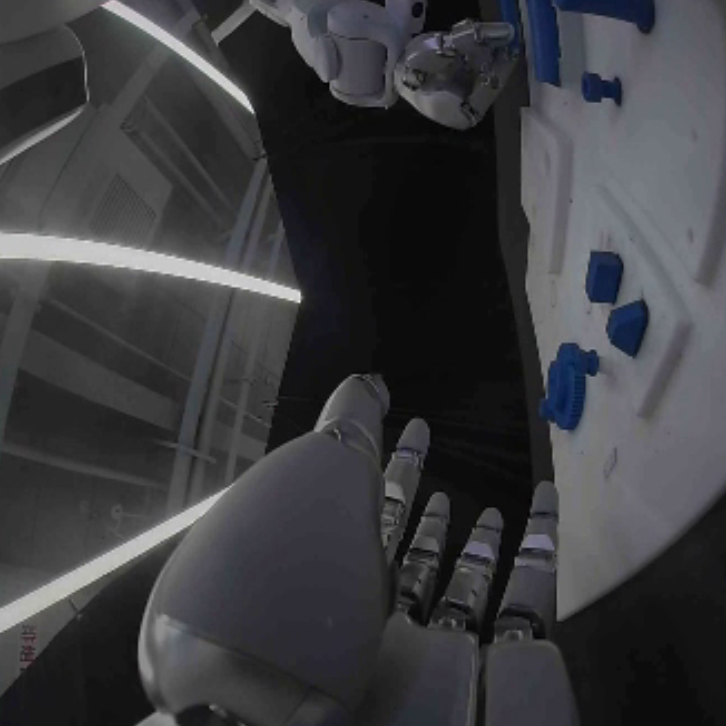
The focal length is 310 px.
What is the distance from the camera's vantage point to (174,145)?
197.1 centimetres

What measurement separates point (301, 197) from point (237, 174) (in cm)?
148.7

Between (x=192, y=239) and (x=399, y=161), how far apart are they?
5.988 ft

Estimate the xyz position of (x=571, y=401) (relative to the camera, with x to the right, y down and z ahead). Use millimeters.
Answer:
(166, 18, 210)

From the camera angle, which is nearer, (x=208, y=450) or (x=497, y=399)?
(x=497, y=399)

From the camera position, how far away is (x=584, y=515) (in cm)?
18.0

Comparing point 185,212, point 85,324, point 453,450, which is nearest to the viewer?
point 453,450

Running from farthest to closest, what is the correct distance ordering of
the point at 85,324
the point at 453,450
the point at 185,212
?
the point at 185,212 > the point at 85,324 > the point at 453,450

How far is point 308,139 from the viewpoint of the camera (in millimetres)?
1244

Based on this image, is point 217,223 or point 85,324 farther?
point 217,223

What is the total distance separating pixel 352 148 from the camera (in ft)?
3.833

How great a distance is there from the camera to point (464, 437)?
1085 mm

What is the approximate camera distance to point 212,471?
191.9cm

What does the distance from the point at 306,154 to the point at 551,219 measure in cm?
130.0

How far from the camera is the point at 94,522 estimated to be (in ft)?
4.818

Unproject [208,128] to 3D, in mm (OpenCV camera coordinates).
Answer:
(-1270, -1719, 2177)

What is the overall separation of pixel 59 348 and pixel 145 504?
1103 millimetres

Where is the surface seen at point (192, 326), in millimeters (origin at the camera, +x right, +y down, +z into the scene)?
(-1297, -264, 2085)

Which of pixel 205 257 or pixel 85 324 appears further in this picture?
pixel 205 257

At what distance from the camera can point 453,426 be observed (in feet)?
3.755

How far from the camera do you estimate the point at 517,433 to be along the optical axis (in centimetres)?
104.0

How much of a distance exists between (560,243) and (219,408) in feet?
6.979

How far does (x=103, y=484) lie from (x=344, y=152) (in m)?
2.259
